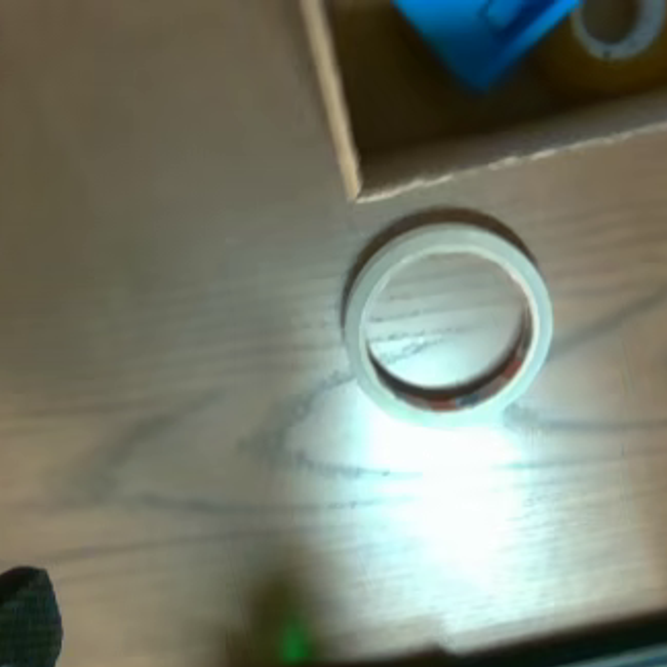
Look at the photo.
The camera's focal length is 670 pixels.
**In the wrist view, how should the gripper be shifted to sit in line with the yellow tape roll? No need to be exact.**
Right: 0.10 m and up: 0.07 m

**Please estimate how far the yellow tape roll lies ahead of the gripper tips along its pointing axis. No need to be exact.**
0.22 m

